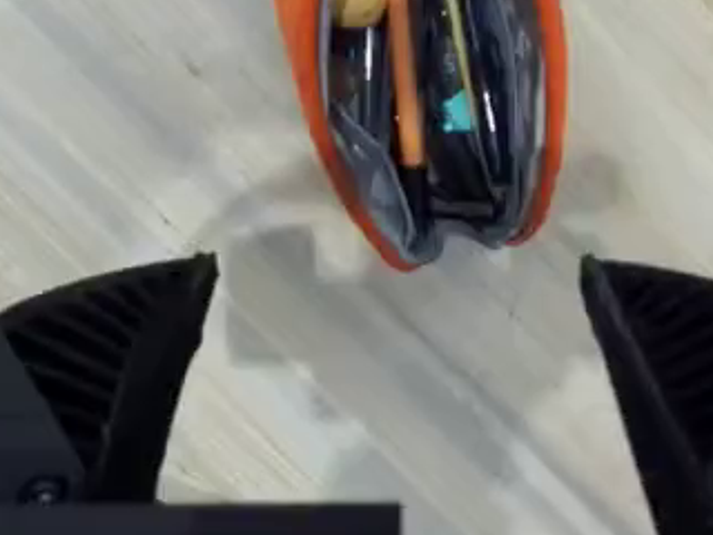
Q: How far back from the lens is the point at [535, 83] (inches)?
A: 13.3 inches.
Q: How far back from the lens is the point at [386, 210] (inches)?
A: 14.7 inches.
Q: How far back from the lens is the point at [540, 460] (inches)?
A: 17.6 inches.
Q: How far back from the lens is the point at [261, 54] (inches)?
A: 15.8 inches.
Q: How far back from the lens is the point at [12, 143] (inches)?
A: 15.9 inches.
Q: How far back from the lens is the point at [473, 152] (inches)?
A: 15.2 inches.
